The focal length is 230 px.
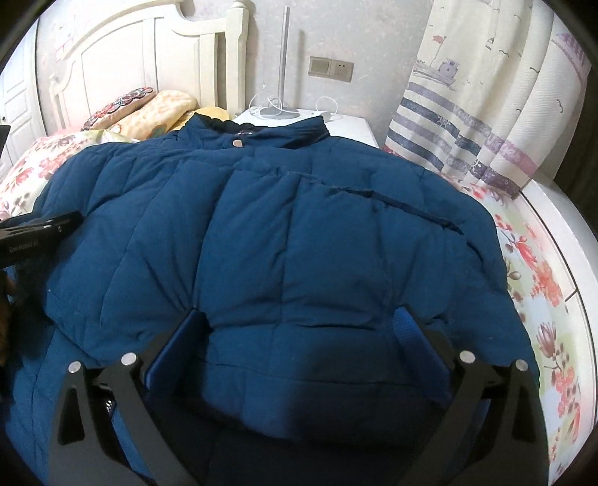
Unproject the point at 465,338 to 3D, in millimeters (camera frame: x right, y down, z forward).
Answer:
(96, 54, 99)

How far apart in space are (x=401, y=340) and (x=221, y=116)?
0.947m

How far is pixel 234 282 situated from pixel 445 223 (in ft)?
0.463

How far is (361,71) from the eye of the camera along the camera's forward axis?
0.713 meters

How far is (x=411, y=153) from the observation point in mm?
618

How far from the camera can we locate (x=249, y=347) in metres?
0.091

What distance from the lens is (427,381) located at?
6.8cm

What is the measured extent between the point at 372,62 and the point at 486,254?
0.931m

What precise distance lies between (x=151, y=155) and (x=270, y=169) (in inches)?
4.51

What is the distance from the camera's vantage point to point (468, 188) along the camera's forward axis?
280mm

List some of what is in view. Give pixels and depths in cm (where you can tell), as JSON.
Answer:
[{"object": "striped curtain", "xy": [485, 111]}, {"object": "jacket", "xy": [279, 231], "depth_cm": 11.3}]

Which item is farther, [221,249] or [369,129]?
[369,129]

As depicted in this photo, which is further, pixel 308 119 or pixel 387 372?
pixel 308 119

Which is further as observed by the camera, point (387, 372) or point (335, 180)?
point (335, 180)

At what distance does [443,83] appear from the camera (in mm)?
442

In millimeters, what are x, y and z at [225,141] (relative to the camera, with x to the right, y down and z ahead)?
(-83, -117, 233)

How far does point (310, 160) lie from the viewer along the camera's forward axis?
189mm

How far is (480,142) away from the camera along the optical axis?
377 millimetres
